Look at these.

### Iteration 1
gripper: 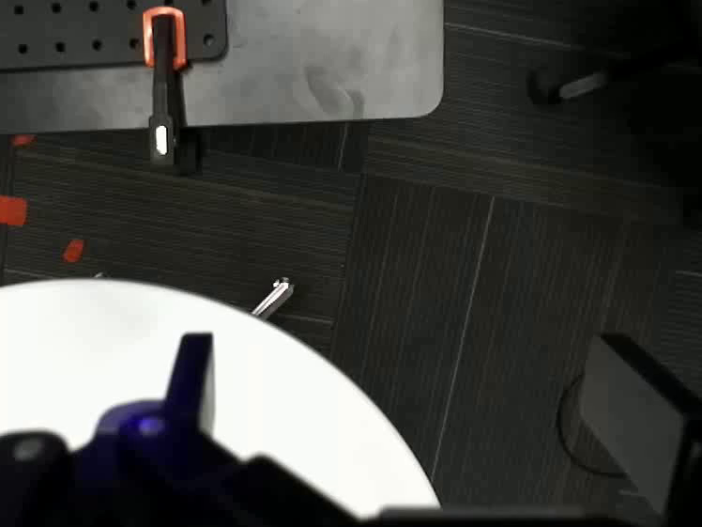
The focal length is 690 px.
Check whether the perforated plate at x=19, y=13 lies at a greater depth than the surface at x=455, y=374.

Nope

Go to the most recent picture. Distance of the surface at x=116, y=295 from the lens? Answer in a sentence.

It's 0.51 m away.

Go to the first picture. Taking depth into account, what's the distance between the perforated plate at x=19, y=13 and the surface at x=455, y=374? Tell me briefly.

Looks like 1.16 m.


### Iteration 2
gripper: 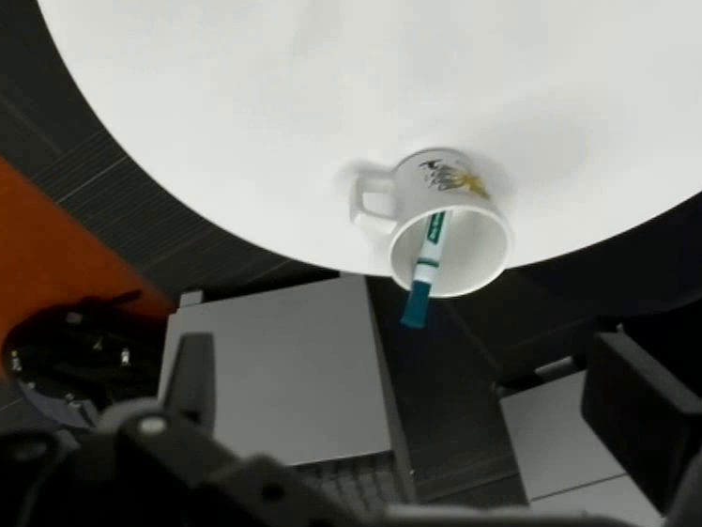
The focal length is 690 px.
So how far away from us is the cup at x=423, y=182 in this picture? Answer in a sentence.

I'd say 0.53 m.


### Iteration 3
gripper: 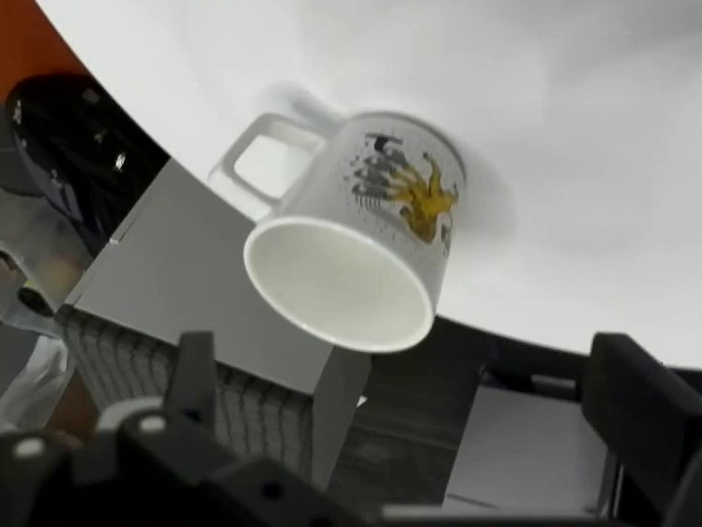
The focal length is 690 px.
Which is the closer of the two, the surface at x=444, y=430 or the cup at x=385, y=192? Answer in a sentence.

The cup at x=385, y=192 is closer to the camera.

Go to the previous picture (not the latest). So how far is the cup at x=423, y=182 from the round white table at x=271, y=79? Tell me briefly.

Around 0.14 m, point to point.

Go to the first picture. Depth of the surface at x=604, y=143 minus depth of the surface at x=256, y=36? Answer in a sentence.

The gap is 0.93 m.

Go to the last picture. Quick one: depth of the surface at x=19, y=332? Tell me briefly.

2.70 m or so.

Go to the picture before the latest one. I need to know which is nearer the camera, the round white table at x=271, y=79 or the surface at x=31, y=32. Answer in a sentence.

The round white table at x=271, y=79 is nearer.

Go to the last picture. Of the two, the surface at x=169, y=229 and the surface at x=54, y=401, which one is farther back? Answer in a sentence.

The more distant is the surface at x=54, y=401.

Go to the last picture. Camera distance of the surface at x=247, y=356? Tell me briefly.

1.13 m from the camera.

